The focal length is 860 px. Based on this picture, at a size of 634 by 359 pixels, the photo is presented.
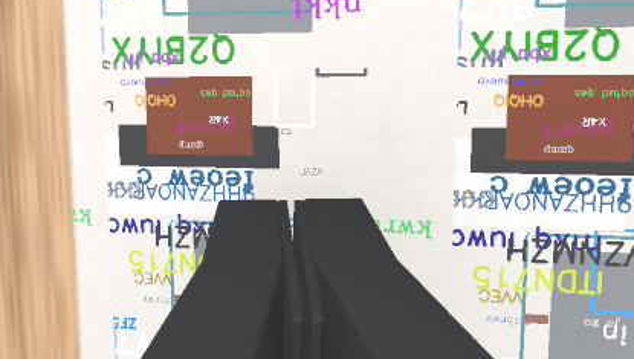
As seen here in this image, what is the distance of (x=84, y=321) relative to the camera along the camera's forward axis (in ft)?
0.459

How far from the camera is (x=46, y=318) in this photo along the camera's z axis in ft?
0.710

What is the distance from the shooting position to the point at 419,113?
12.7 cm

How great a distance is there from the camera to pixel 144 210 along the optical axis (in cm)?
13.5

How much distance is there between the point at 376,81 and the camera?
127 millimetres

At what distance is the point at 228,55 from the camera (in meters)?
0.129

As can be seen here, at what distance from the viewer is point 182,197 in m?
0.134

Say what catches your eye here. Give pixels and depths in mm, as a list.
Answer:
- box (442, 110): 127 mm

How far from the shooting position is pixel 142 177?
13.4 centimetres
